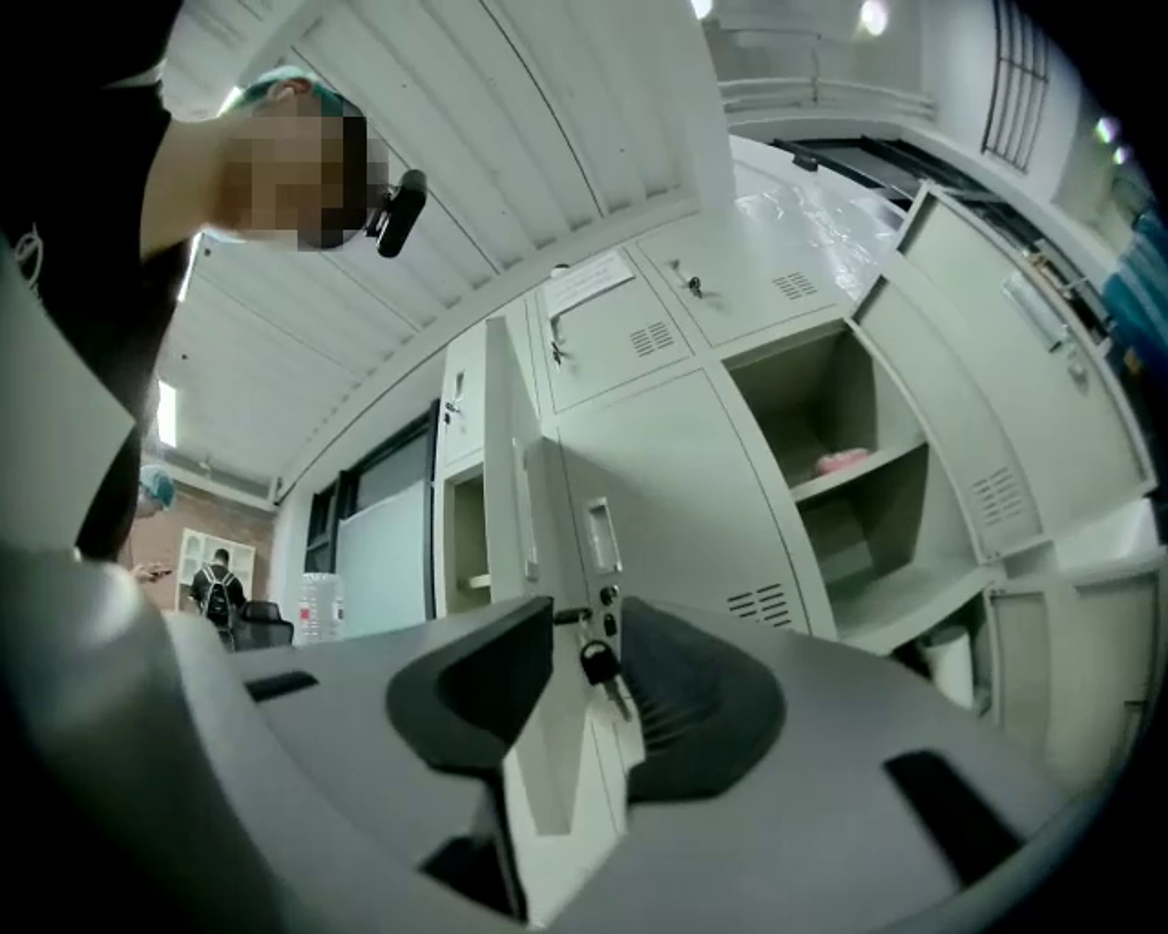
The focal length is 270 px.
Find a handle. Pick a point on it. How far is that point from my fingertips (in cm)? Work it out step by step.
Where the fingertips would meet: pixel (565, 591), depth ≈ 10.7 cm
Handle: pixel (597, 517), depth ≈ 39.4 cm
Ahead = object depth - fingertip depth = 39.4 - 10.7 = 28.7 cm
Right of the fingertips ≈ 2.9 cm
Down from the fingertips ≈ 2.6 cm
Distance = √(ahead² + right² + down²) = √(28.7² + 2.9² + 2.6²) = 29.0 cm
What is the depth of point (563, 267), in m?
0.713
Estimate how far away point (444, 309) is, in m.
1.654
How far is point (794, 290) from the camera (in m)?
0.372
